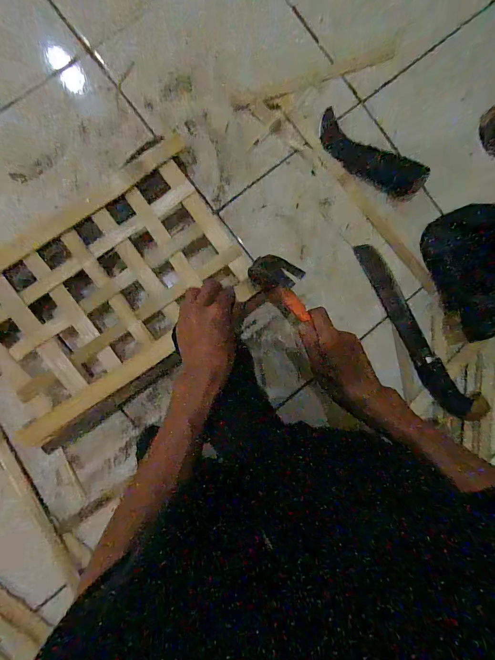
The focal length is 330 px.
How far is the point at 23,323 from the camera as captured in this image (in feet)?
1.39

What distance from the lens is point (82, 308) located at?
1.416 feet

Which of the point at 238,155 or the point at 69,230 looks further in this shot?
the point at 238,155

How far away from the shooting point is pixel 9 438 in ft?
1.49

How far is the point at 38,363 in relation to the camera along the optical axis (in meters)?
0.43

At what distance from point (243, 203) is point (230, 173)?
0.05 m

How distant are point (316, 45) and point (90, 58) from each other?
0.35m

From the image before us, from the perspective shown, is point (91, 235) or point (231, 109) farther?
point (231, 109)

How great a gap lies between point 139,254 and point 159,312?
0.273 ft

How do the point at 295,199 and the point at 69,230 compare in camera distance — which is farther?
the point at 295,199

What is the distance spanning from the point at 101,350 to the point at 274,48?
1.726 ft

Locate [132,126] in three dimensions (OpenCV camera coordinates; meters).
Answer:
(-0.171, -0.303, 0.485)

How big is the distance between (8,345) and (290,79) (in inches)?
22.19

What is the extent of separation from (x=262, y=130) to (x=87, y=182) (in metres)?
0.27

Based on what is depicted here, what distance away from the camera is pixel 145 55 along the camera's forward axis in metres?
0.49

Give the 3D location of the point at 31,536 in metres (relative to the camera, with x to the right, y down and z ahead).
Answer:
(-0.308, 0.295, 0.466)

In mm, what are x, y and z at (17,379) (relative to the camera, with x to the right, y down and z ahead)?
(-304, 66, 431)

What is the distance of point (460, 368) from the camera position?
53.5cm

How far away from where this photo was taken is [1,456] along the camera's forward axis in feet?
1.50

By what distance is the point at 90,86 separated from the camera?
47.8 cm

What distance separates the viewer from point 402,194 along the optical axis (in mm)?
513
